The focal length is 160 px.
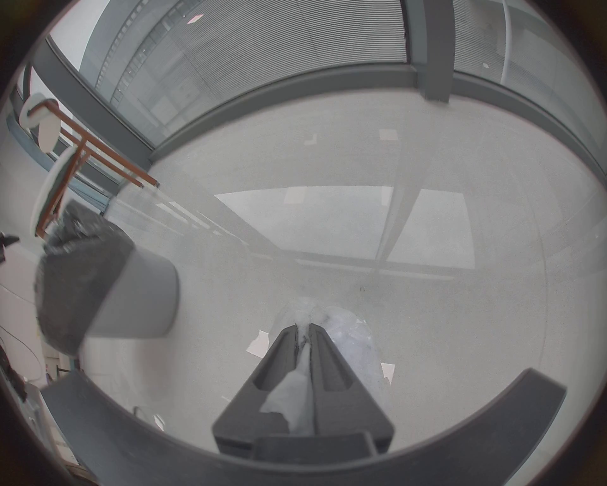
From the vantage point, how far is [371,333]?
14.5 centimetres

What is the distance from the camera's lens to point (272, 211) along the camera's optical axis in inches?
9.54

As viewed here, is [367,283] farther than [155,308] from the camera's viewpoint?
No

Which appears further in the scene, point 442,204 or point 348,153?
point 348,153

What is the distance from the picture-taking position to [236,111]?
45.3cm

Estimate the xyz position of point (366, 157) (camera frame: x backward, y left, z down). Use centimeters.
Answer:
(-22.1, -9.9, -13.1)

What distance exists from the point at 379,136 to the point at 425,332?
0.29 meters

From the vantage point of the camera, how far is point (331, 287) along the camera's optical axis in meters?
0.18

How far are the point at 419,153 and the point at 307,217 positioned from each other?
7.79 inches

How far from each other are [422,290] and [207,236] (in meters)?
0.33

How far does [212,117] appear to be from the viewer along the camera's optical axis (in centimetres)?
48.2

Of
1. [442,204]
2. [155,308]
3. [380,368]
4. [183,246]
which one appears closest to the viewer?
[380,368]

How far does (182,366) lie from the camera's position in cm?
20.4

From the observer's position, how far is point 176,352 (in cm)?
21.8

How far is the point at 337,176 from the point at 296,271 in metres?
0.15

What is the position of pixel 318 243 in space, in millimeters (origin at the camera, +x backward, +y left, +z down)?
(-199, -21, -1)

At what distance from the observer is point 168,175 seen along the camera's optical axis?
50.3cm

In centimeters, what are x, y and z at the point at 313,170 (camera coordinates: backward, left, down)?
(-24.5, -1.9, -11.7)

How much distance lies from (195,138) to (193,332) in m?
0.75

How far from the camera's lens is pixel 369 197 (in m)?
0.20

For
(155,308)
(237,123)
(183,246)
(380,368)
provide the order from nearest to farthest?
(380,368) → (155,308) → (183,246) → (237,123)

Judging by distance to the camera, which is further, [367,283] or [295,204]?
[295,204]

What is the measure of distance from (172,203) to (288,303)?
452mm
